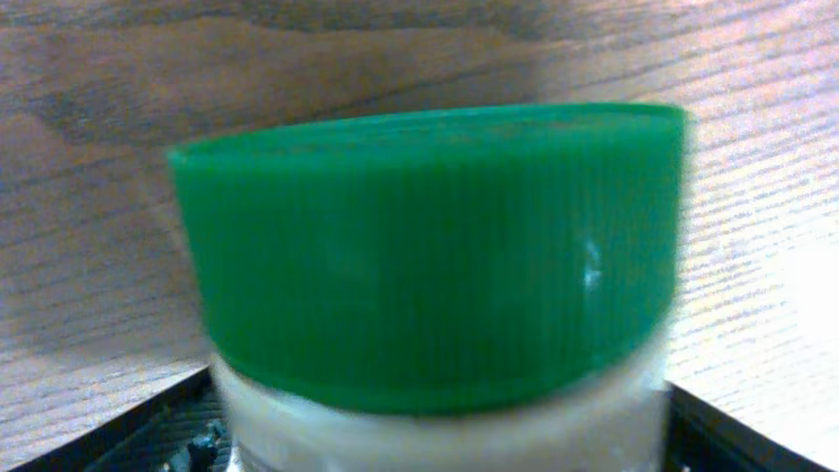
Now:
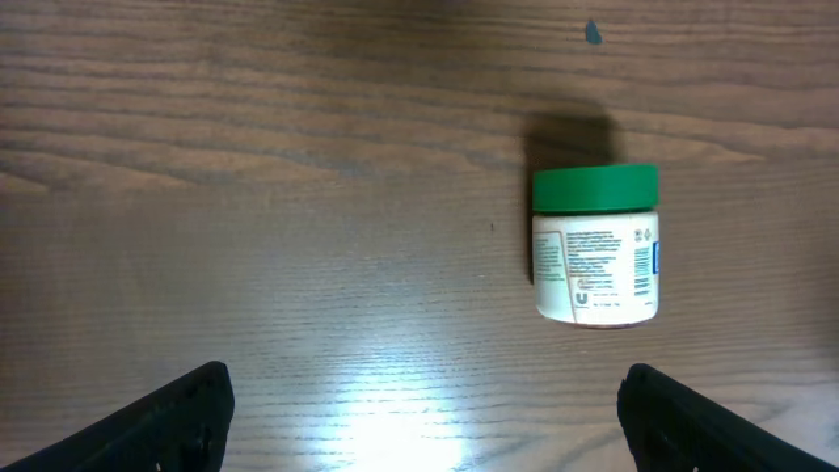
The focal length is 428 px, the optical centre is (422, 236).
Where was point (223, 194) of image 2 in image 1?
out of view
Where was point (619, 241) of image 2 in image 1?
out of view
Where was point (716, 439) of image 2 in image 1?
on the gripper
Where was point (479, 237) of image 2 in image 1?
[185, 333]
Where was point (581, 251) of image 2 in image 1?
out of view
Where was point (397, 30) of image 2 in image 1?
out of view
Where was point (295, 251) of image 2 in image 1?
out of view
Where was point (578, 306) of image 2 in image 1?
out of view
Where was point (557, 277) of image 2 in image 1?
out of view
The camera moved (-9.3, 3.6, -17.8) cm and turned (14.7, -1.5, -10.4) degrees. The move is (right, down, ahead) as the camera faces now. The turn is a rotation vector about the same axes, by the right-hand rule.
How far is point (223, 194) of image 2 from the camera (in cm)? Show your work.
Same point in image 1: out of view, so can't triangulate
Depth by eye: about 24.9 cm
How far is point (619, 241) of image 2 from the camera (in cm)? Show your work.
Same point in image 1: out of view, so can't triangulate
Depth by eye: about 20.8 cm
